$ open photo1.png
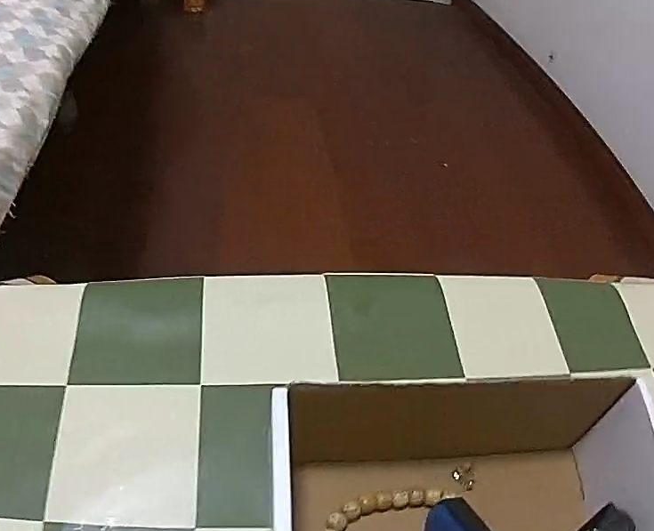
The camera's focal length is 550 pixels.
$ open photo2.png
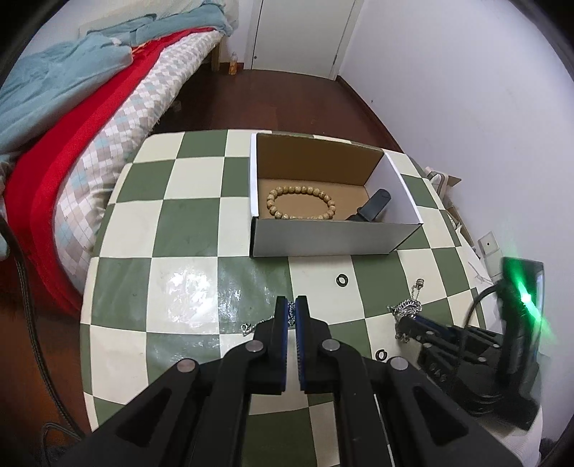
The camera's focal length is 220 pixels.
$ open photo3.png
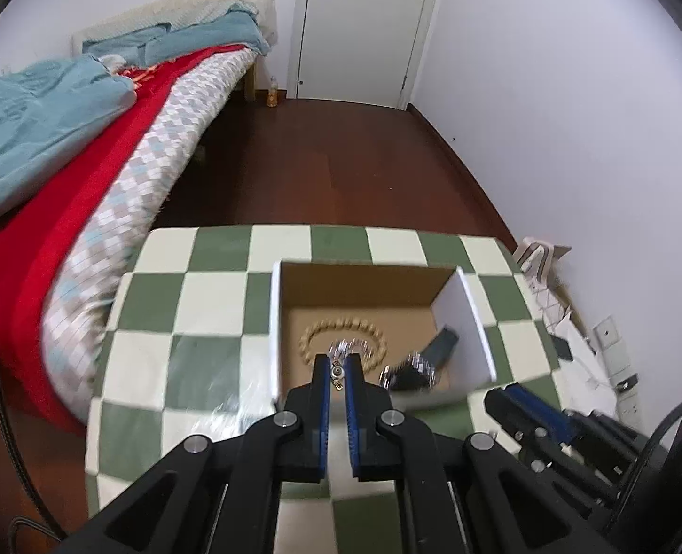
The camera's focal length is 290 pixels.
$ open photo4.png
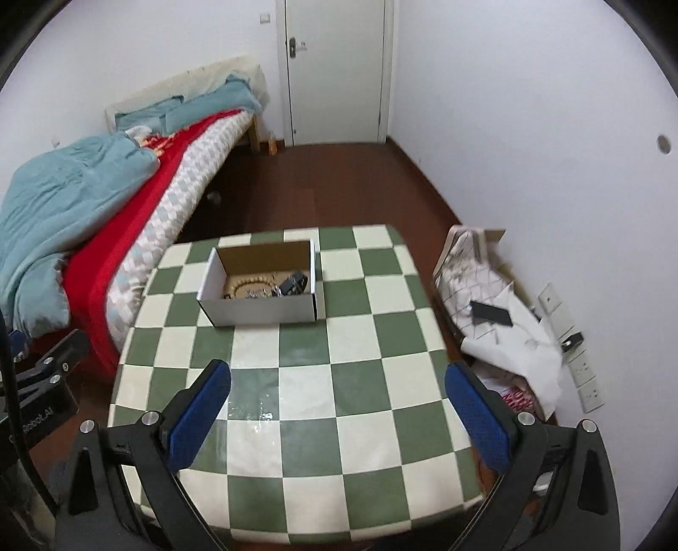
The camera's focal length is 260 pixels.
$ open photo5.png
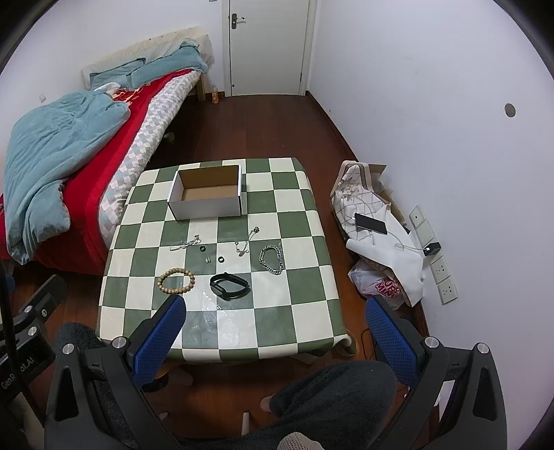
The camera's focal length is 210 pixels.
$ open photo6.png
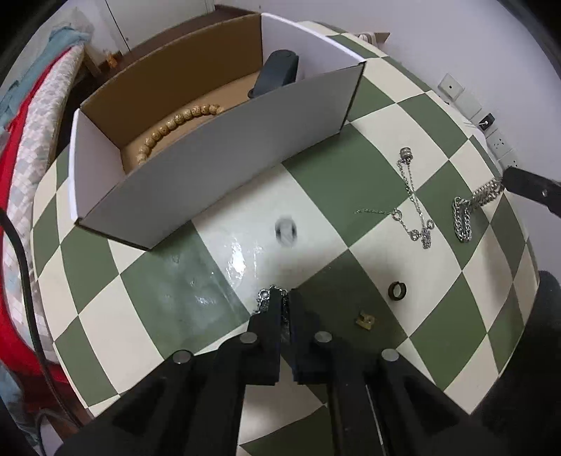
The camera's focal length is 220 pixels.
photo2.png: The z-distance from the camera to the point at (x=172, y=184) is 26.0 centimeters.
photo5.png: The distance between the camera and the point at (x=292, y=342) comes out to 38.2 centimeters.
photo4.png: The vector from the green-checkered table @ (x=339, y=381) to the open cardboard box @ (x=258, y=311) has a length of 16.0 centimeters.
